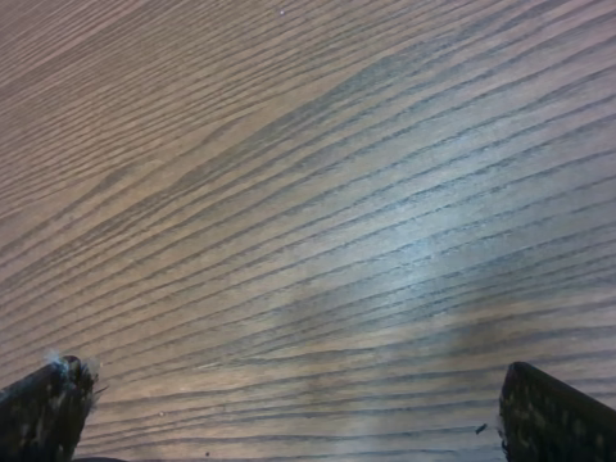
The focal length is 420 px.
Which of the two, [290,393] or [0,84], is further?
[0,84]

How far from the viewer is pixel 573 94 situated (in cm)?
16.7

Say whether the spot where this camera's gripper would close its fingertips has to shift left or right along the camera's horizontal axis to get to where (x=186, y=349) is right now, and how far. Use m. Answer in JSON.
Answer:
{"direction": "left", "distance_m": 0.060}

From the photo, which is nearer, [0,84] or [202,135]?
[202,135]

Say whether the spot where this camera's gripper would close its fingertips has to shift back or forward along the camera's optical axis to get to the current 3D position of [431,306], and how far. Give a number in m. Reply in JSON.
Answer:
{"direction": "forward", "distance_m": 0.081}

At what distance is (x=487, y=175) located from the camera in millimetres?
174

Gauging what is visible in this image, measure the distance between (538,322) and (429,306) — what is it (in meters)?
0.041

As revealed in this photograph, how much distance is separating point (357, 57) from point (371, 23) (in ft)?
0.057

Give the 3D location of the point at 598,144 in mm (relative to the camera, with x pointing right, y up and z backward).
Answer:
(113, 34, -162)

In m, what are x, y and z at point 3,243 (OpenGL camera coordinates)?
(-0.199, -0.008, -0.266)

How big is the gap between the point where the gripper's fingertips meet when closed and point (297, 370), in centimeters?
10.2

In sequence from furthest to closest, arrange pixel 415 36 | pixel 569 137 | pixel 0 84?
pixel 0 84
pixel 415 36
pixel 569 137

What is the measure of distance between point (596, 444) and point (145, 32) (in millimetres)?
275

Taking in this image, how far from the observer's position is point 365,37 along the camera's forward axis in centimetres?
19.9

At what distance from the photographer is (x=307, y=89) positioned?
8.10 inches

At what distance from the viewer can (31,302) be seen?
25.2 centimetres

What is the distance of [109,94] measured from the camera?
9.80 inches

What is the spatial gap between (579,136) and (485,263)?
61mm

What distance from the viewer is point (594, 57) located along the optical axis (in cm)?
16.5

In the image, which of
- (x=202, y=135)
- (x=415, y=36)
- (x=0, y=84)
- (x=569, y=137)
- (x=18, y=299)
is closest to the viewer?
(x=569, y=137)

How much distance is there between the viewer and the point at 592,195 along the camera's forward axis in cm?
16.1

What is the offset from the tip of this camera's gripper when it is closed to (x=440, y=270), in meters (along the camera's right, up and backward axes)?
(0.058, 0.018, -0.081)

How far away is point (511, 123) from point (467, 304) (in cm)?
7.7

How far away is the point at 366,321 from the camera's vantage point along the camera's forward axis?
184 millimetres

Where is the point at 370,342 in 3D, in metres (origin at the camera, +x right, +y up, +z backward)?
(0.027, -0.048, -0.182)

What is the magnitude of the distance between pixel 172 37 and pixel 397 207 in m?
0.164

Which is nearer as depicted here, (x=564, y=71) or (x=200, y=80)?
(x=564, y=71)
